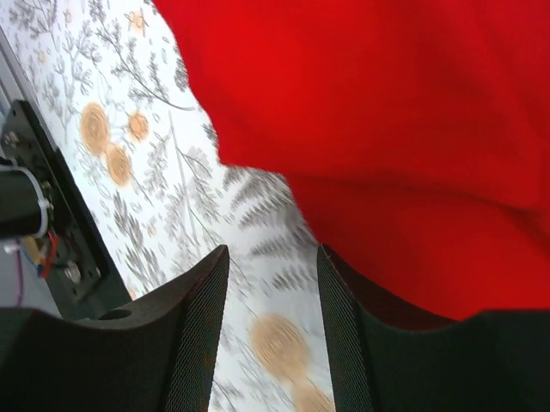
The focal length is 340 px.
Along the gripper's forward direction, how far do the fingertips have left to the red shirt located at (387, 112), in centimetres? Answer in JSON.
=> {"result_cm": 3.1}
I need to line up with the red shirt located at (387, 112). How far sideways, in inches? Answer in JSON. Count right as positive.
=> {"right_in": 1.7}
